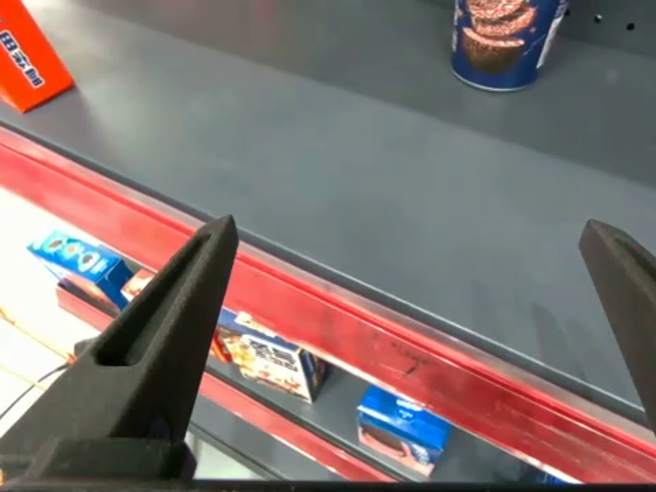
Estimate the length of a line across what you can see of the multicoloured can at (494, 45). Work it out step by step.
True size ≈ 6.7 cm
Edge pixels: (453, 45), (550, 45)
Size in pixels = 550 − 453 = 97 px
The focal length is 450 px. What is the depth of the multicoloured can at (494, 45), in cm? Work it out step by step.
Depth = focal length × true size ÷ size in pixels = 450 × 6.7 ÷ 97 = 31.1 cm
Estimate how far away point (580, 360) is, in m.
0.20
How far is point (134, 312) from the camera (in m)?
0.09
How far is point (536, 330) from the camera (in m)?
0.21
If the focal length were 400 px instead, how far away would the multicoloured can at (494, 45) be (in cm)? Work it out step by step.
Depth = focal length × true size ÷ size in pixels = 400 × 6.7 ÷ 97 = 27.6 cm
